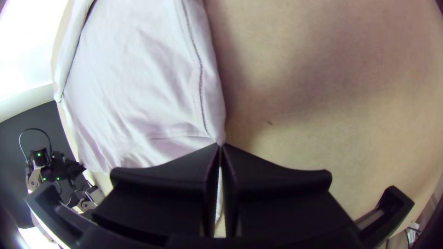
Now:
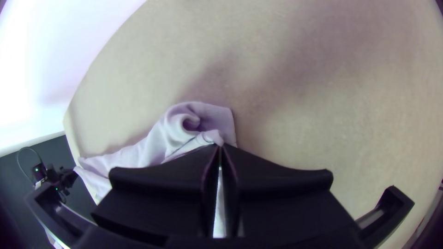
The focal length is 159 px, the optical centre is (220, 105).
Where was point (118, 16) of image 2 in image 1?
out of view
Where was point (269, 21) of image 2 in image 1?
out of view
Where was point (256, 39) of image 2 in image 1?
out of view
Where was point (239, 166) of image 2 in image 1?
on the gripper
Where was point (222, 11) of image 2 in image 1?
out of view
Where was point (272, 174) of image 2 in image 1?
on the gripper
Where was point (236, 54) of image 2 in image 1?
out of view
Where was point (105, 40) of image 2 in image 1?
out of view
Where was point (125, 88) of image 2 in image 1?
out of view
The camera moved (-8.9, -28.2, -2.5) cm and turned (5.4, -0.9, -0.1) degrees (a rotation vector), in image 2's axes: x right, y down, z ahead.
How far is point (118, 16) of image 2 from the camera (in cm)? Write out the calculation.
Same point in image 1: out of view, so can't triangulate
Estimated depth ≈ 15.7 cm
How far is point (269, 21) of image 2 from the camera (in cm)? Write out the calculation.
Same point in image 1: out of view, so can't triangulate
Estimated depth ≈ 9.8 cm
